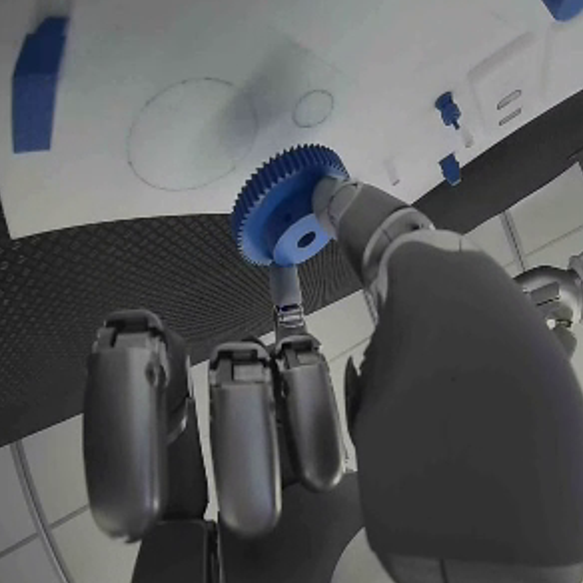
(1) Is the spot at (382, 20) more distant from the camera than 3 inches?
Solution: yes
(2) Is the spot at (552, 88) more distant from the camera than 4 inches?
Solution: yes
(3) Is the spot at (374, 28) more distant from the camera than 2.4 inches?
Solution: yes
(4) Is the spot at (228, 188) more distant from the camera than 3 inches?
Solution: yes
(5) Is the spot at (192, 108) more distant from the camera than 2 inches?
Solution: yes
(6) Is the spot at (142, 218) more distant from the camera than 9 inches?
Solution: no
